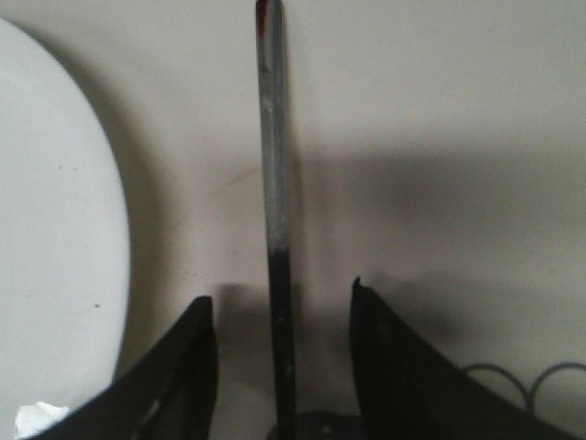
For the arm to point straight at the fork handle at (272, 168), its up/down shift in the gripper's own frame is 0.028 m up.
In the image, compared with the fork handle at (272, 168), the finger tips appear lower.
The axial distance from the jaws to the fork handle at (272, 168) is 0.040 m.
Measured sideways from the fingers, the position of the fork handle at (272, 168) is 0.004 m left.
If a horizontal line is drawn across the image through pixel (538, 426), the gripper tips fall above it.
